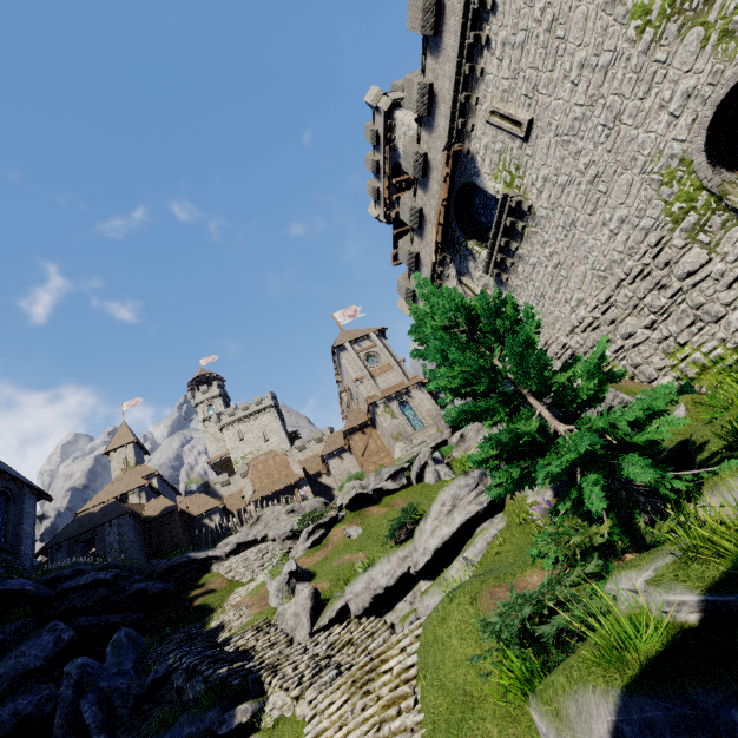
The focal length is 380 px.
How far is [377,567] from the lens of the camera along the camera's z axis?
13.8 metres

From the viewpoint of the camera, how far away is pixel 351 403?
4688cm

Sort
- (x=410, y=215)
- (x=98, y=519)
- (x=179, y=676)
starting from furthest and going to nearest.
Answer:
(x=98, y=519), (x=410, y=215), (x=179, y=676)

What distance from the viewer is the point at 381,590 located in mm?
13412

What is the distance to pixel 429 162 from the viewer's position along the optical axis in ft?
65.5

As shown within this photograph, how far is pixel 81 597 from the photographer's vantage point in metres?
21.5

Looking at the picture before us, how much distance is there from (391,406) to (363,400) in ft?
12.8

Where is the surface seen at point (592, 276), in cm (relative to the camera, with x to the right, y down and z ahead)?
(850, -353, 1441)

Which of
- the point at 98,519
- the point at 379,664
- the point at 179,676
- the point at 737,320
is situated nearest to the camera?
the point at 379,664

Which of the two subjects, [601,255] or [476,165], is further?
[476,165]

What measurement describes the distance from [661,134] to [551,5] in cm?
573

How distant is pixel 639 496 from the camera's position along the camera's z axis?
22.1 ft

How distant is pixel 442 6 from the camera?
1539 cm

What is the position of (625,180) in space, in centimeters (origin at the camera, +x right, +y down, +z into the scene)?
(818, -600, 1207)

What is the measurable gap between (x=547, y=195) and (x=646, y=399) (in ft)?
38.2

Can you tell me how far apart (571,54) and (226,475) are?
190ft

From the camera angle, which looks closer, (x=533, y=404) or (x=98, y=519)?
(x=533, y=404)

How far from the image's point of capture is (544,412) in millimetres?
7973

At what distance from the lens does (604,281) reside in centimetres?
1405

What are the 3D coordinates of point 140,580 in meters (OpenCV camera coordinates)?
(-14.70, 13.63, 24.24)

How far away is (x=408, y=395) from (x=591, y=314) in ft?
85.1

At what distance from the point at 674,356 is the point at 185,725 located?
62.7ft

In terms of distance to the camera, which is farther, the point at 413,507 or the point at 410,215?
the point at 410,215
